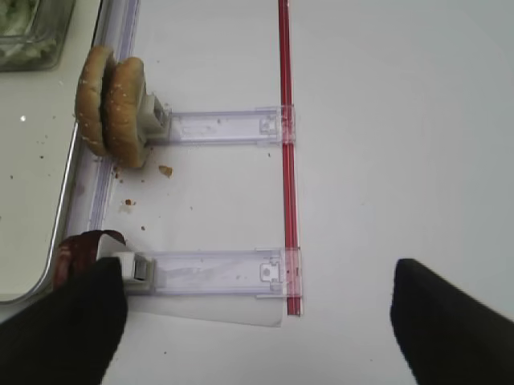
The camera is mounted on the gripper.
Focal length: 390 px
The vertical component of the torn-patch bun at x=100, y=62's offset from the gripper axis, in the wrist image, is 4.8 centimetres up.
To bring the tool in line with the torn-patch bun at x=100, y=62, nudge it left.
The approach depth from the fingertips to the torn-patch bun at x=100, y=62 is about 20.2 centimetres.
